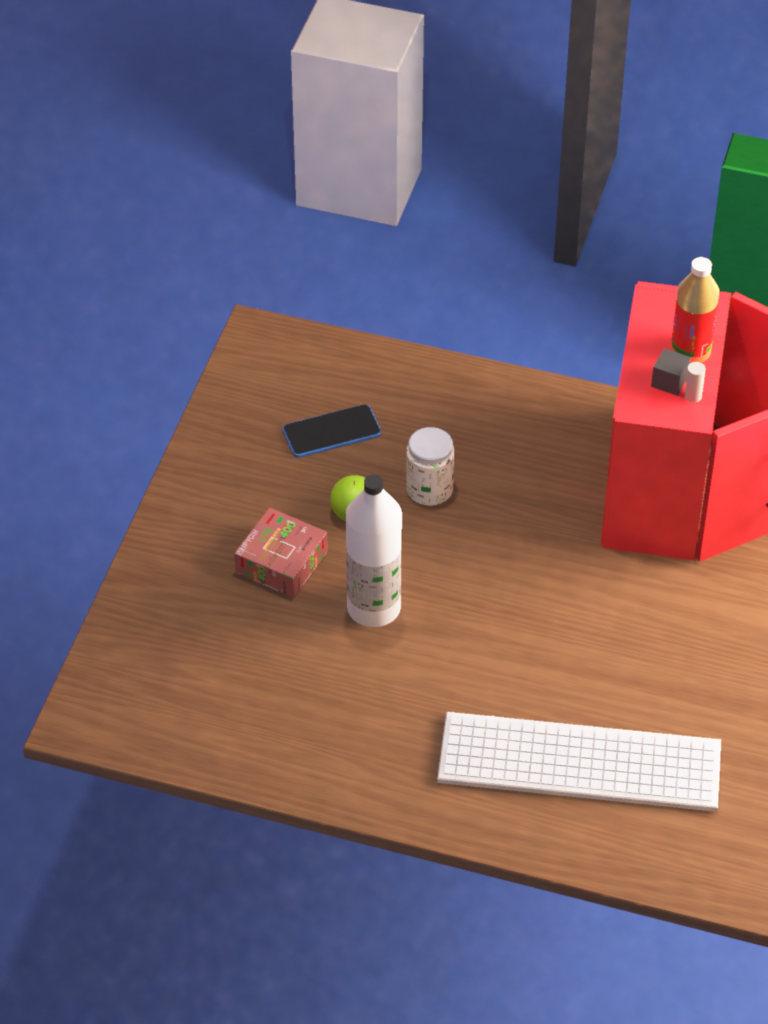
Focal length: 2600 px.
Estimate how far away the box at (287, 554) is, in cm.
435.7
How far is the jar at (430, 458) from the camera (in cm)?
452.5
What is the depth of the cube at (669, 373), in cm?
416.0
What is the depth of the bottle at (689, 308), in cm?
409.5
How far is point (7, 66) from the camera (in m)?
6.546
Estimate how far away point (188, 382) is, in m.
5.837
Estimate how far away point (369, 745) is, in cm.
410.2
